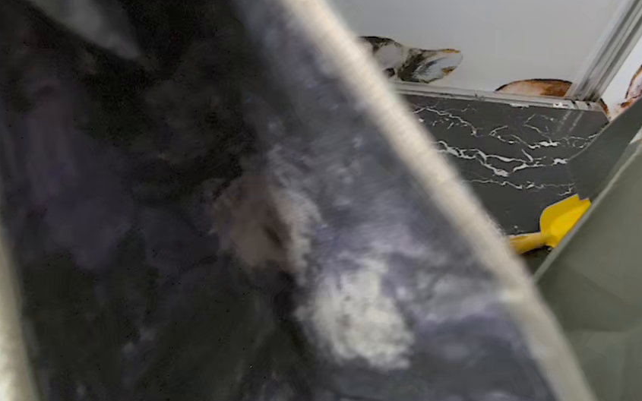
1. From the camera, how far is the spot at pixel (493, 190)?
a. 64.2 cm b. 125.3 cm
a.
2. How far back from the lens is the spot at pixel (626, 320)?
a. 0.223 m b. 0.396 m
b.
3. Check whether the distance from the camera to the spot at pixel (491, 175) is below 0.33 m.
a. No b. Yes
a.
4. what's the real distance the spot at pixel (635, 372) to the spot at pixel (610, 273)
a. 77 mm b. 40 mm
a.
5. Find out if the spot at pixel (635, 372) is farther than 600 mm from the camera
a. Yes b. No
b.
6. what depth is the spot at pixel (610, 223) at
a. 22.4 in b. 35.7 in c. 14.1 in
c.
